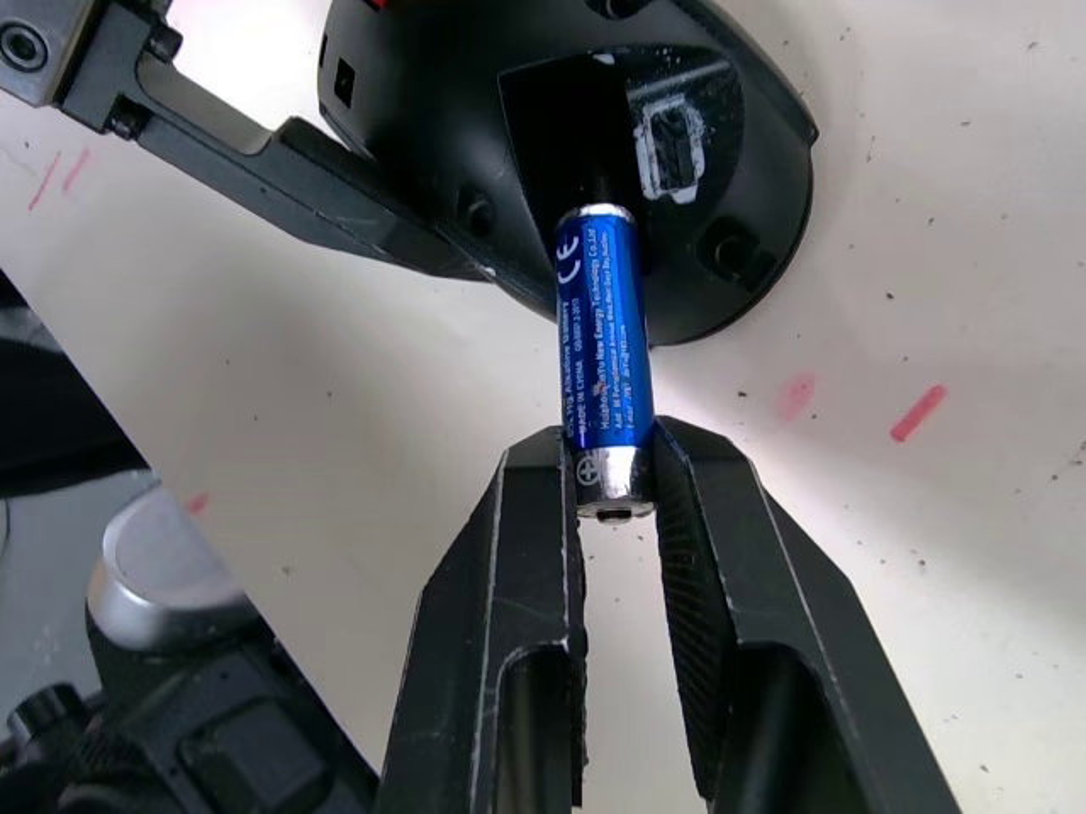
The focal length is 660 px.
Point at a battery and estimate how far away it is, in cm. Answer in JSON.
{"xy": [608, 416], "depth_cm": 9.7}
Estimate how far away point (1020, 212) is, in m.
0.10
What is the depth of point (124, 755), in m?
0.29
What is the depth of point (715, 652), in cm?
6.3
